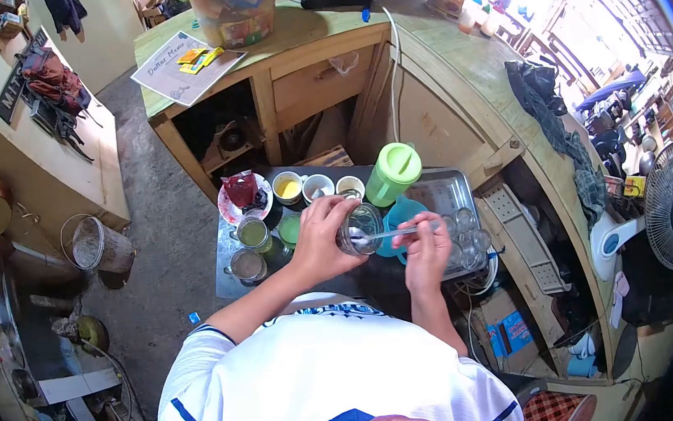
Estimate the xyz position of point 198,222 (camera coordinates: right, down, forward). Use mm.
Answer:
(-879, 92, 1458)

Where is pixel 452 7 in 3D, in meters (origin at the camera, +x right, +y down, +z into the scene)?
(0.482, -0.787, 0.684)

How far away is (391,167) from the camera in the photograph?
1.906ft

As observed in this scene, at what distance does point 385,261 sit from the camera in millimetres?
698

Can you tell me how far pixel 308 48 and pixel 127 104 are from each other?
8.692ft

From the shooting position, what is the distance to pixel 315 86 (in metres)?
0.75

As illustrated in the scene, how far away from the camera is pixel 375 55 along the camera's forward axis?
799 millimetres

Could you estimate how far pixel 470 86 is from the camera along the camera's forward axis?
1.989 feet

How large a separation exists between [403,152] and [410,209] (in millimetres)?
139

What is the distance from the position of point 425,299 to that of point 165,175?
1843mm

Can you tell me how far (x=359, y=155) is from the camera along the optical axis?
1.34 metres

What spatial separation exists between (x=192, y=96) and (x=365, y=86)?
0.74 meters

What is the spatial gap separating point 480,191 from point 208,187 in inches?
38.98

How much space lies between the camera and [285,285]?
1.155ft

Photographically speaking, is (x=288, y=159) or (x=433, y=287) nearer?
(x=433, y=287)

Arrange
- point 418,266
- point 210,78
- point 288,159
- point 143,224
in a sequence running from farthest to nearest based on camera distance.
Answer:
point 143,224
point 288,159
point 210,78
point 418,266

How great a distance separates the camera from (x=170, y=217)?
142.9 cm

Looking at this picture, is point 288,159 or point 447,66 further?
point 288,159

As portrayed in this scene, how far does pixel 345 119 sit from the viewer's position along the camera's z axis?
1.29m

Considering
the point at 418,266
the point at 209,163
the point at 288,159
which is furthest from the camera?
the point at 288,159

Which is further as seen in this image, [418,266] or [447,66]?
[447,66]

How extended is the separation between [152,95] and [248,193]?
1.286 feet

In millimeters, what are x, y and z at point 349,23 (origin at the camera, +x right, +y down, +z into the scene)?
(50, -569, 625)
